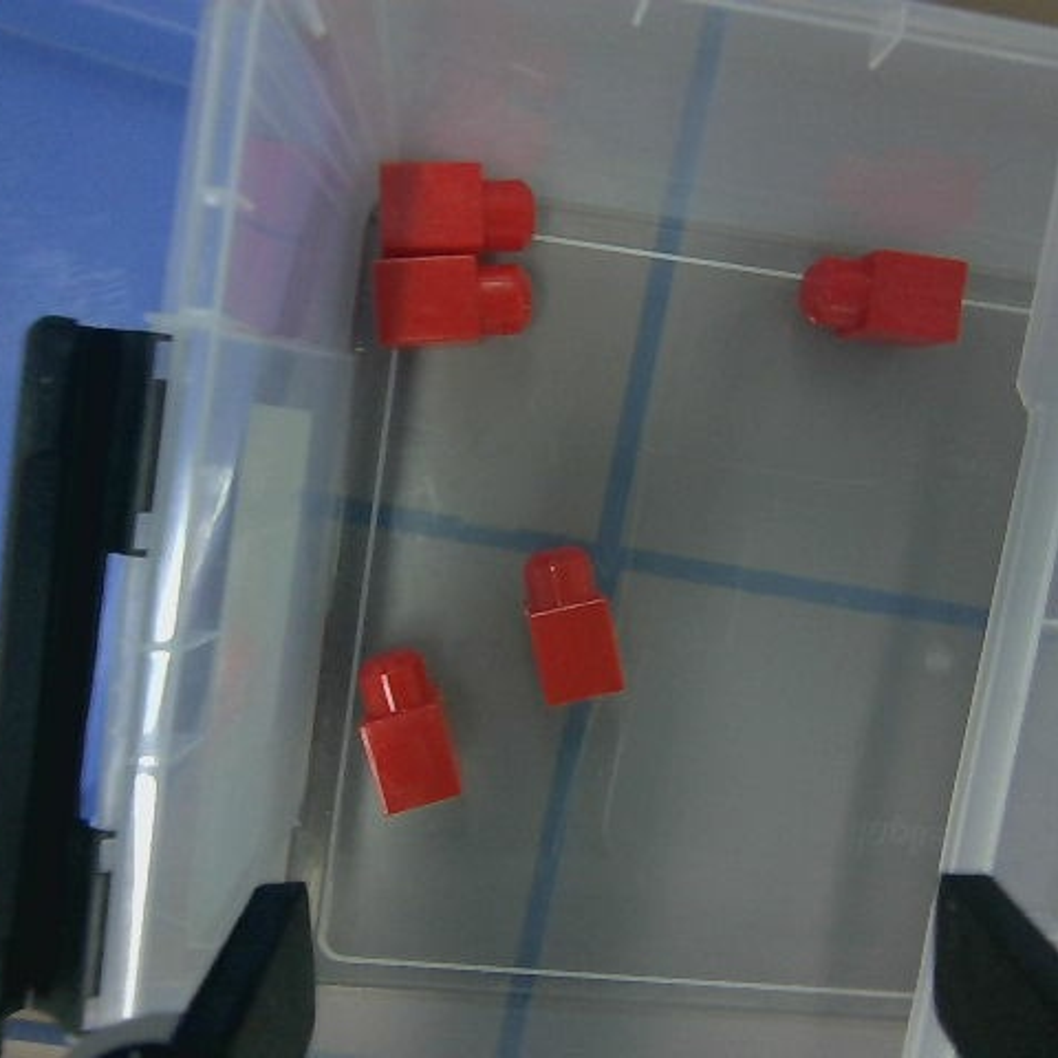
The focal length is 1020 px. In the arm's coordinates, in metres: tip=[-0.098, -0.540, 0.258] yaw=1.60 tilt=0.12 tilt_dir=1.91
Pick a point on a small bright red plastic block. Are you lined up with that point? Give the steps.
Small bright red plastic block: at (567, 611)
Spot straight below the gripper: (500, 626)
Gap right in the picture ≈ 0.022 m
Gap up in the picture ≈ 0.010 m
Picture right, in the arm's axes = (cos(yaw), sin(yaw)) = (cos(1.60), sin(1.60)) = (-0.029, 1.000)
Picture up, in the arm's axes = (-sin(yaw), cos(yaw)) = (-1.000, -0.029)
Move = gap right * picture right + gap up * picture up = 0.022 * (-0.029, 1.000) + 0.010 * (-1.000, -0.029) = (-0.011, 0.022) m
Goal = tip + move = (-0.098, -0.540) + (-0.011, 0.022) = (-0.109, -0.518) m
Length of the move = sqrt((-0.011)^2 + 0.022^2) = 0.025 m
Lined up (within 0.02 m)? 0.025 >= 0.02, so no
